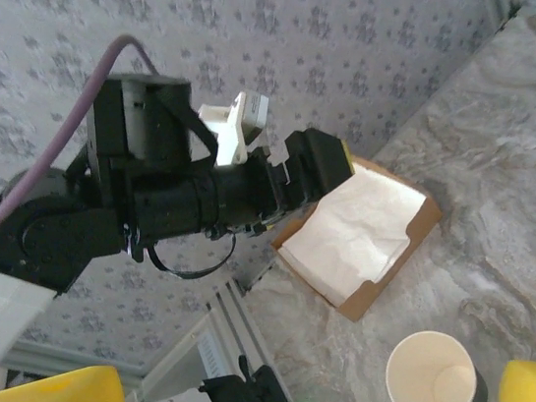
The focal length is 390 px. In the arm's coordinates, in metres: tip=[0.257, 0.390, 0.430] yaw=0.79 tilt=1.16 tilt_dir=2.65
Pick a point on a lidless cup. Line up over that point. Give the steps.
Lidless cup: at (431, 378)
Going straight down, the gripper lands: below the picture
Error right in the picture: about -0.085 m
Error up in the picture: about 0.103 m
Picture right, in the arm's axes = (cos(yaw), sin(yaw)) = (cos(0.79), sin(0.79)) = (0.704, 0.710)
Picture up, in the arm's axes = (-sin(yaw), cos(yaw)) = (-0.710, 0.704)
Move = error right * picture right + error up * picture up = -0.085 * (0.704, 0.710) + 0.103 * (-0.710, 0.704) = (-0.133, 0.012) m
Target = tip + move = (0.257, 0.390) + (-0.133, 0.012) = (0.124, 0.402) m
Distance to move = sqrt((-0.133)^2 + 0.012^2) = 0.134 m
Lined up before moving (within 0.02 m)? 0.134 >= 0.02, so no
